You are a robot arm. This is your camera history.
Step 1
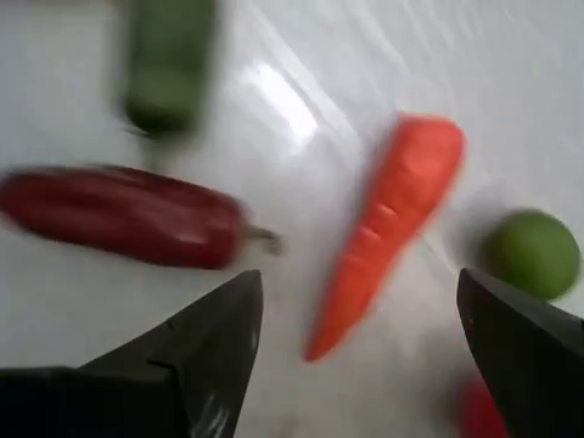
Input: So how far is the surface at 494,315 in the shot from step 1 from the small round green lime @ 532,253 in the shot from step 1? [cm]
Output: 14.8 cm
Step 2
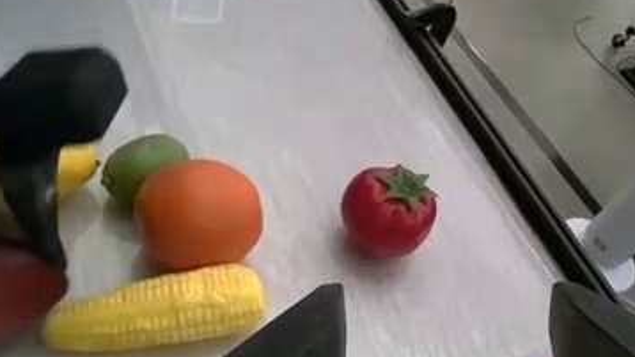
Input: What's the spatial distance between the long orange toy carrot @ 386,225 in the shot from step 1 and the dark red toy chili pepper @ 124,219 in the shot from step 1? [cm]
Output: 12.8 cm
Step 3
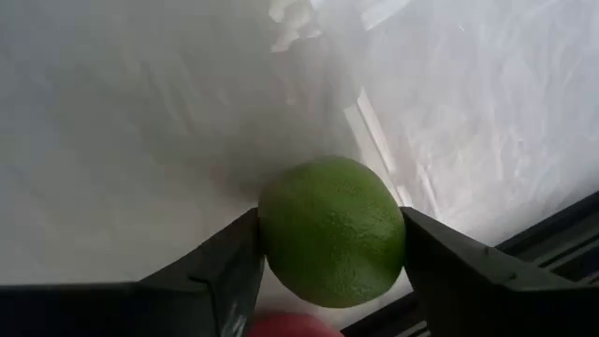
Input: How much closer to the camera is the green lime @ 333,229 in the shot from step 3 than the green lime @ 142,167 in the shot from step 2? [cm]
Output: 31.1 cm
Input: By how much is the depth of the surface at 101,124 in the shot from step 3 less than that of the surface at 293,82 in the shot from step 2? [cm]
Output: 48.8 cm
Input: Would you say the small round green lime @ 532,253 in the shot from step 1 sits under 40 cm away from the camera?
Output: Yep
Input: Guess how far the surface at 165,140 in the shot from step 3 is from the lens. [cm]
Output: 9.8 cm
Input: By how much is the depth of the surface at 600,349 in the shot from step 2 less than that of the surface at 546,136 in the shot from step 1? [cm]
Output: 15.2 cm
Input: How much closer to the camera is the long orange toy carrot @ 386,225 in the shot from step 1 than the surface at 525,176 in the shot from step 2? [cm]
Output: 35.3 cm
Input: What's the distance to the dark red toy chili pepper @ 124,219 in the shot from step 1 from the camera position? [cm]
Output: 19.5 cm
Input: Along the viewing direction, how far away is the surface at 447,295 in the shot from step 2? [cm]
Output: 44.7 cm
